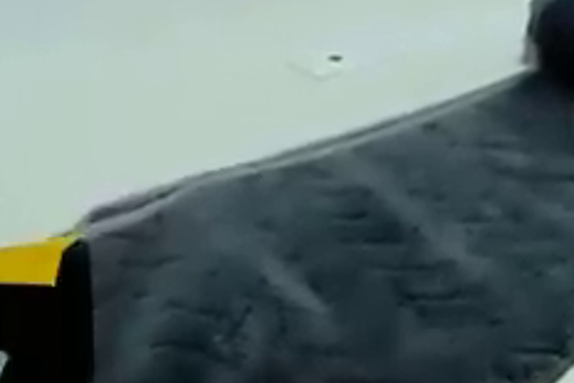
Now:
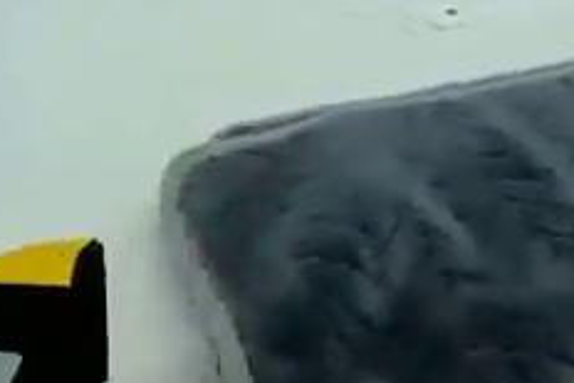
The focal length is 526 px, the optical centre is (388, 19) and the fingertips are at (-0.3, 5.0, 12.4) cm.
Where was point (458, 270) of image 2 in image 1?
[319, 345]
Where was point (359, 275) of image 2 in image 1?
[214, 362]
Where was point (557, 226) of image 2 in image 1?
[424, 287]
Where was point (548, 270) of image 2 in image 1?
[414, 337]
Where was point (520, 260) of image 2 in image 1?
[384, 329]
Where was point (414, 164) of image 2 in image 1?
[272, 235]
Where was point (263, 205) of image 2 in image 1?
[125, 291]
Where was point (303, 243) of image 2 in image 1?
[159, 331]
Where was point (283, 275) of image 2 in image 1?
[141, 365]
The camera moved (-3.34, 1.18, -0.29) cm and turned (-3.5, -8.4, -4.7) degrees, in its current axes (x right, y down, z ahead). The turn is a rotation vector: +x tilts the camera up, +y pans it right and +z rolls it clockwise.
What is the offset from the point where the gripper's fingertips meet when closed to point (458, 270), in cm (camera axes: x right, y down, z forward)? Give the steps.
Match in image 1: (319, 345)
Lens distortion: too large to triangulate
Depth ≈ 16.1 cm
Right of the camera ≈ 2.4 cm
Down from the camera ≈ 8.5 cm
From the fingertips = (right, down, depth) - fingertips = (2.4, 8.5, 16.1) - (-0.3, 5.0, 12.4) = (2.7, 3.5, 3.7) cm
Would the fingertips close on that exact spot? no
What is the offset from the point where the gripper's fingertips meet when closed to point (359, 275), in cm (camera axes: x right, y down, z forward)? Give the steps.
Match in image 1: (214, 362)
Lens distortion: too large to triangulate
Depth ≈ 15.2 cm
Right of the camera ≈ -0.9 cm
Down from the camera ≈ 8.1 cm
From the fingertips = (right, down, depth) - fingertips = (-0.9, 8.1, 15.2) - (-0.3, 5.0, 12.4) = (-0.6, 3.1, 2.8) cm
Would the fingertips close on that exact spot? no
